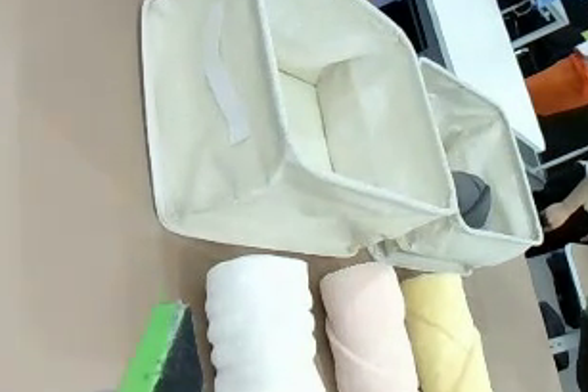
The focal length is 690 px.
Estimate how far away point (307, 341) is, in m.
0.495
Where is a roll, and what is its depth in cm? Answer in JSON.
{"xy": [374, 362], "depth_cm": 59.4}
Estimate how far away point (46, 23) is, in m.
0.482
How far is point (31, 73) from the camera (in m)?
0.453
